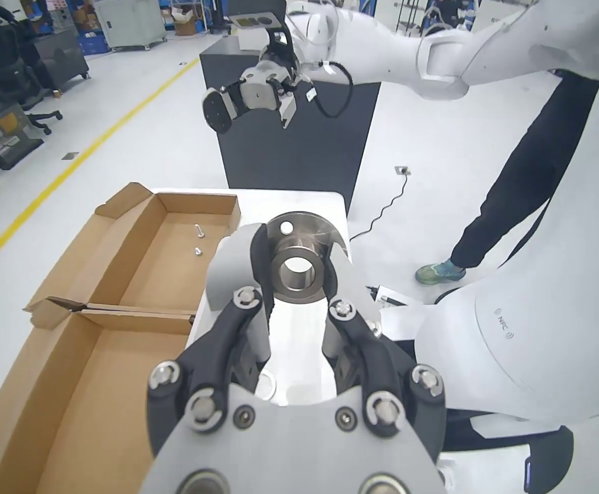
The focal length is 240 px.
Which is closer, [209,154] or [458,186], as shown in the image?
[458,186]

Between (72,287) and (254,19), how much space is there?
662 mm

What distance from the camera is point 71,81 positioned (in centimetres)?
333.1

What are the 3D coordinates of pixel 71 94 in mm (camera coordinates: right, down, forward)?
(-3130, -2095, 2999)

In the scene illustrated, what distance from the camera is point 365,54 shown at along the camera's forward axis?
1.408ft

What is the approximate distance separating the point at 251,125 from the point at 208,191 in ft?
1.917

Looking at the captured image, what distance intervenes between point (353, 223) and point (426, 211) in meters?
0.582

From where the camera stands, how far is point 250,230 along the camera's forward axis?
11.6 centimetres

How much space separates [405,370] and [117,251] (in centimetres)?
58.5

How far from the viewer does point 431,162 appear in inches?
86.27

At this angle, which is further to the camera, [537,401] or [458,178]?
[458,178]

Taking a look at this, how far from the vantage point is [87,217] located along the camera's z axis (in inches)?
62.18

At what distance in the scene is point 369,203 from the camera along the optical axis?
5.865 feet

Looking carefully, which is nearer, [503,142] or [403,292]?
[403,292]

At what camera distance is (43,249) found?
1.393 m

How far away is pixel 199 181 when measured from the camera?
6.227 feet

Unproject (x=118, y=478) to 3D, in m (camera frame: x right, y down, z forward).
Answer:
(-0.262, 0.336, 0.306)
